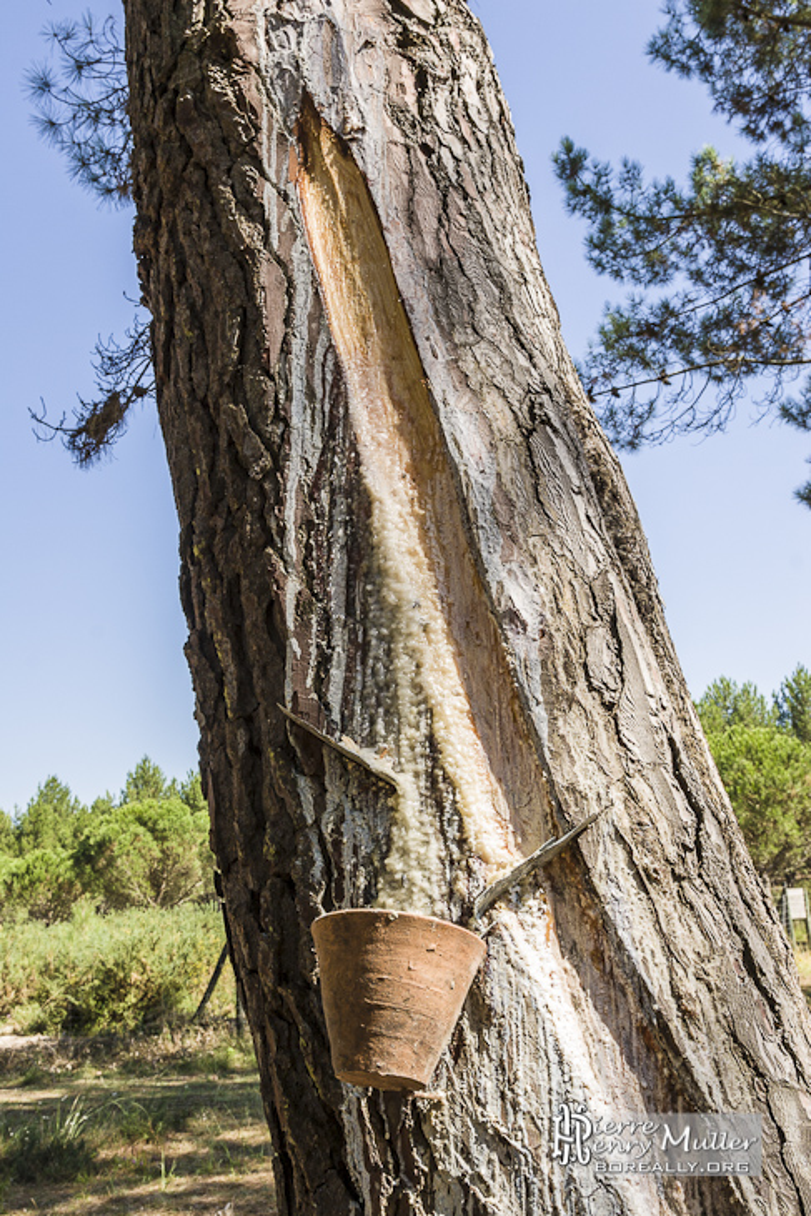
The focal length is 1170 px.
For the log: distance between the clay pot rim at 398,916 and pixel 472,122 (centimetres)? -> 87.1 centimetres
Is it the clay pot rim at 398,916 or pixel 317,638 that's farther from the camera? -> Pixel 317,638
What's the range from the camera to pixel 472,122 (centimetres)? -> 130.5 centimetres
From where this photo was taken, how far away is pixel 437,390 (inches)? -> 45.6 inches
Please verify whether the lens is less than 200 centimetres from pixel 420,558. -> Yes
